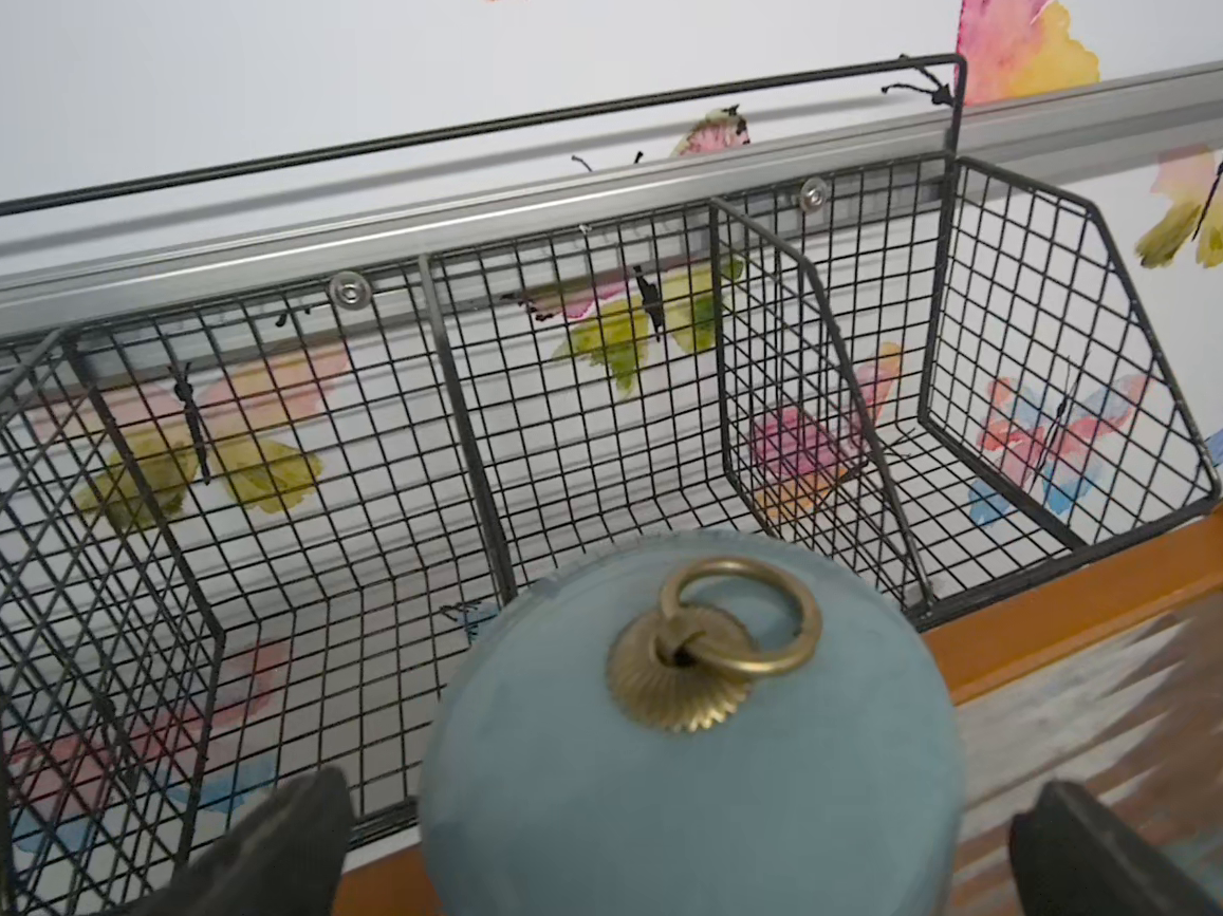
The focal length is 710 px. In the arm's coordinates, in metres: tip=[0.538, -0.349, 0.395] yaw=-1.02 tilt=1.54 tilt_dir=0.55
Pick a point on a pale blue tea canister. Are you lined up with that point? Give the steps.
Pale blue tea canister: pixel (692, 801)
Spot straight below the gripper: (673, 805)
Gap right in the image ~ 0.002 m
Gap up in the image ~ -0.002 m
Image right, in the arm's axes = (cos(yaw), sin(yaw)) = (cos(-1.02), sin(-1.02)) = (0.523, -0.852)
Image up, in the arm's axes = (-sin(yaw), cos(yaw)) = (0.852, 0.523)
Move = gap right * image right + gap up * image up = 0.002 * (0.523, -0.852) + (-0.002) * (0.852, 0.523) = (-0.001, -0.003) m
Goal = tip + move = (0.538, -0.349) + (-0.001, -0.003) = (0.537, -0.352) m
Distance to move = sqrt((-0.001)**2 + (-0.003)**2) = 0.003 m
Lined up (within 0.02 m)? 0.003 < 0.02, so yes
